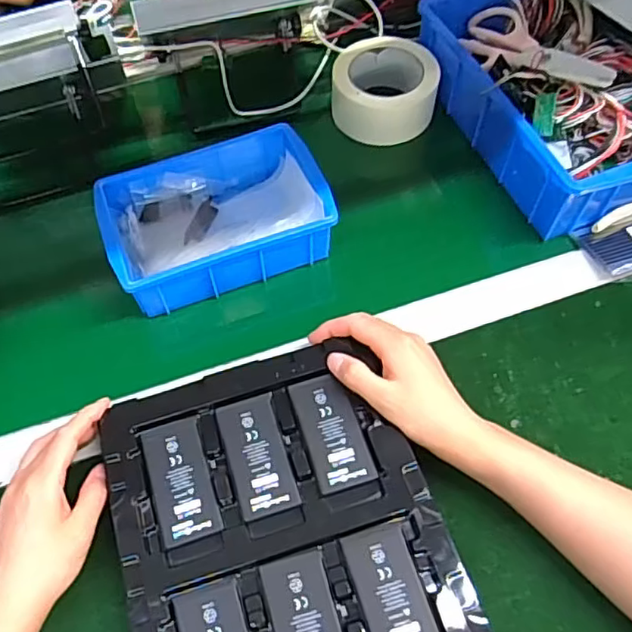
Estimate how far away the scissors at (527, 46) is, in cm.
58.7
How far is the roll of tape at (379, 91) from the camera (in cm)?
64.8
